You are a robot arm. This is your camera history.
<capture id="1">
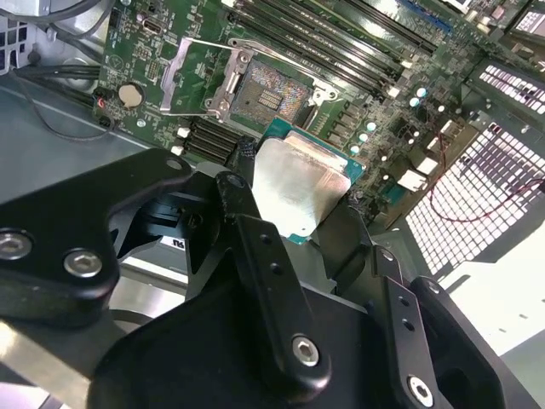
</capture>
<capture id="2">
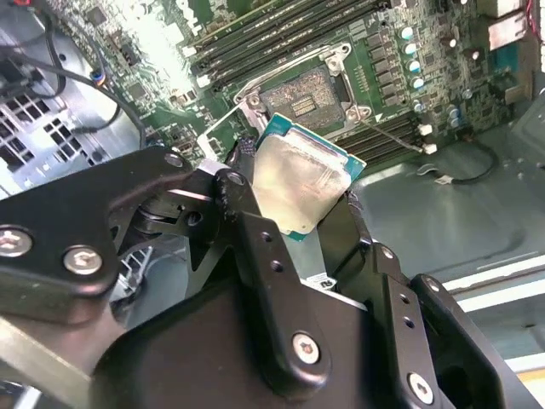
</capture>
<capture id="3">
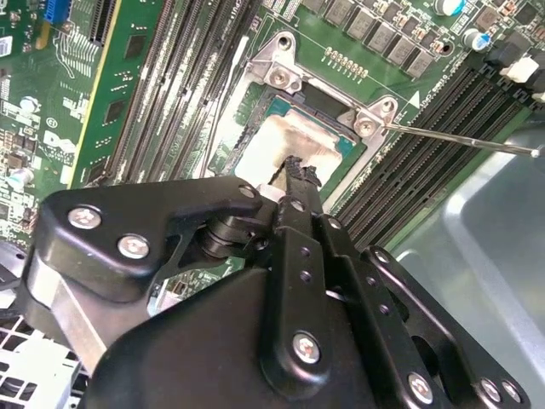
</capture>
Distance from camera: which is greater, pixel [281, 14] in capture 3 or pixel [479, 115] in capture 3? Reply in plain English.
Of pixel [281, 14] in capture 3 and pixel [479, 115] in capture 3, the more distant from the viewpoint is pixel [479, 115] in capture 3.
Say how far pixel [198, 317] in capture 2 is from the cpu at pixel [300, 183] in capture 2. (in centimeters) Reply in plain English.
In the real scene, pixel [198, 317] in capture 2 and the cpu at pixel [300, 183] in capture 2 are separated by 8.9 centimeters, point to point.
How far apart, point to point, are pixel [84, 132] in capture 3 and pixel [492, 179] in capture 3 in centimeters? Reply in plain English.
The vector from pixel [84, 132] in capture 3 to pixel [492, 179] in capture 3 has a length of 19.1 centimeters.
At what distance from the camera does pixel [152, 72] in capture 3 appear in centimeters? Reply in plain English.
As far as I can tell, pixel [152, 72] in capture 3 is 14.8 centimeters from the camera.
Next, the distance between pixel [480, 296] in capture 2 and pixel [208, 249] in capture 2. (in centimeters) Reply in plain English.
A string stretched from pixel [480, 296] in capture 2 to pixel [208, 249] in capture 2 would measure 17.9 centimeters.
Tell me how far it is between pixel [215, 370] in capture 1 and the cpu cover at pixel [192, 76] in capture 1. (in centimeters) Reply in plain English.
Taking depth into account, pixel [215, 370] in capture 1 and the cpu cover at pixel [192, 76] in capture 1 are 27.6 centimeters apart.
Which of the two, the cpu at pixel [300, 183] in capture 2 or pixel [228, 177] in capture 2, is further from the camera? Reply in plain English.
Of the cpu at pixel [300, 183] in capture 2 and pixel [228, 177] in capture 2, the one sitting further away is the cpu at pixel [300, 183] in capture 2.
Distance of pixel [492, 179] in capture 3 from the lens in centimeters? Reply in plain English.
The distance from the camera to pixel [492, 179] in capture 3 is 17.0 centimeters.
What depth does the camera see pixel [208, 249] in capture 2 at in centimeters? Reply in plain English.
Pixel [208, 249] in capture 2 has a depth from the camera of 10.8 centimeters.
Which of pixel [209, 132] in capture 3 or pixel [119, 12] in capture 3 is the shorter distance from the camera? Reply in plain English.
Between pixel [119, 12] in capture 3 and pixel [209, 132] in capture 3, the nearer to the camera turns out to be pixel [119, 12] in capture 3.
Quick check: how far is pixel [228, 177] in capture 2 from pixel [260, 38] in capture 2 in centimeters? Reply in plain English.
In the real scene, pixel [228, 177] in capture 2 and pixel [260, 38] in capture 2 are separated by 18.5 centimeters, point to point.
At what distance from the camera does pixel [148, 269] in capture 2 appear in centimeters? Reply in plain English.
The camera sees pixel [148, 269] in capture 2 at a depth of 38.0 centimeters.
